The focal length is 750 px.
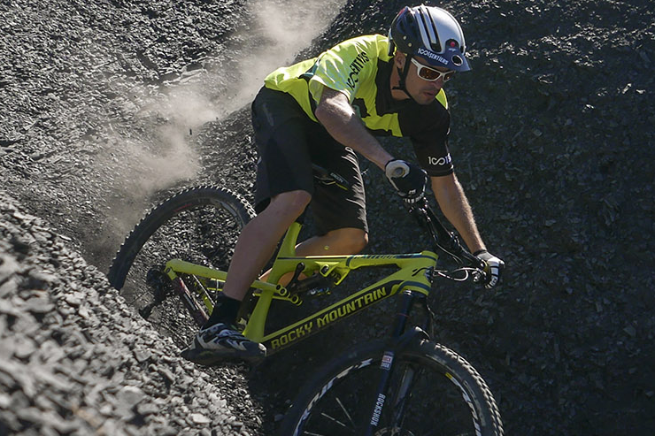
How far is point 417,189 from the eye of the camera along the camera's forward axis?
4.23 meters

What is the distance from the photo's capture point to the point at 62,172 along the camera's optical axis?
7240mm

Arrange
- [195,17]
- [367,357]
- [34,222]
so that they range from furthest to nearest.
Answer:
[195,17], [367,357], [34,222]

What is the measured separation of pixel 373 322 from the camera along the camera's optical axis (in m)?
5.73

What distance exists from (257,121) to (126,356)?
225 cm

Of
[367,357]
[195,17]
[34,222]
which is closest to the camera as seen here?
[34,222]

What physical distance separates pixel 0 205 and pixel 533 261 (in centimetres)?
357

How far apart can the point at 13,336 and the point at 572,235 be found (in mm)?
3831

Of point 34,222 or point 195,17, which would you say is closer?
point 34,222

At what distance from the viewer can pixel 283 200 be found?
188 inches

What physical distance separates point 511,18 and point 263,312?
3345 millimetres

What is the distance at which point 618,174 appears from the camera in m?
5.37

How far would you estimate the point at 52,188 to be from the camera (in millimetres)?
7065

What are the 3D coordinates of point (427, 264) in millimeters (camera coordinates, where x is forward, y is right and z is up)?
(4686, 622, -291)

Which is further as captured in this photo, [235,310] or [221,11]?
[221,11]

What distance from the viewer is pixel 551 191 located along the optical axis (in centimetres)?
555

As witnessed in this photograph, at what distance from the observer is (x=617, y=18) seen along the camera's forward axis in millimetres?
5966

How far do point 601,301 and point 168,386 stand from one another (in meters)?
3.10

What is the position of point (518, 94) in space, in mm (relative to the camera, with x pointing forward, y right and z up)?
(5987, 1510, 984)

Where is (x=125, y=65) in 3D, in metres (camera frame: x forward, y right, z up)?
(8.76, -2.38, 1.80)

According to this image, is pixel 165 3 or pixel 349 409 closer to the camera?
pixel 349 409

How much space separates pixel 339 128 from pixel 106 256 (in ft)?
10.3

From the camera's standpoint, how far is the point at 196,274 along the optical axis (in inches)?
225
